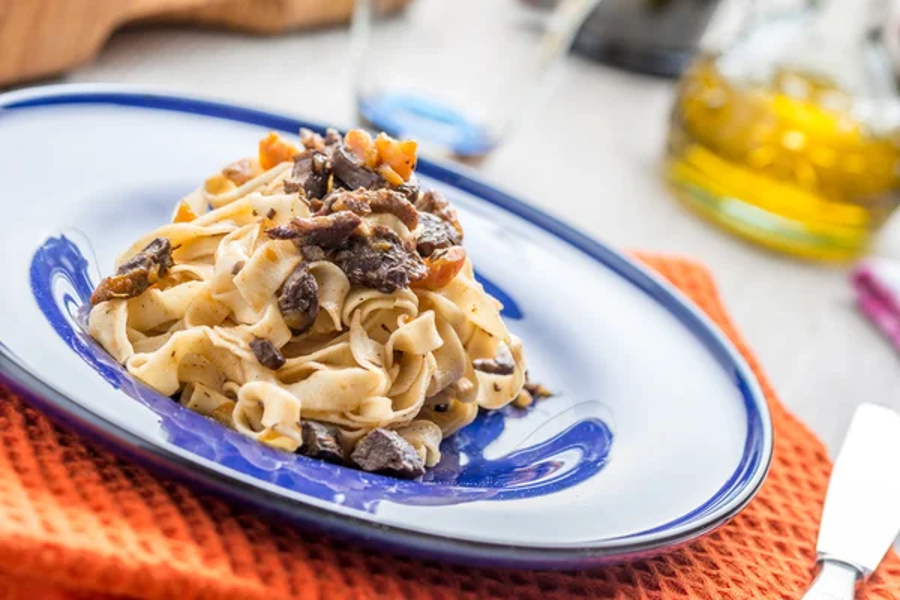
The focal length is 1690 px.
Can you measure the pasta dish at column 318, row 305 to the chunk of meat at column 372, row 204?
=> 3.5 cm
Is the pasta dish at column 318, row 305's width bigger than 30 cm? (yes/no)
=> no
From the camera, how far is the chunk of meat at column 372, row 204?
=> 52.0 cm
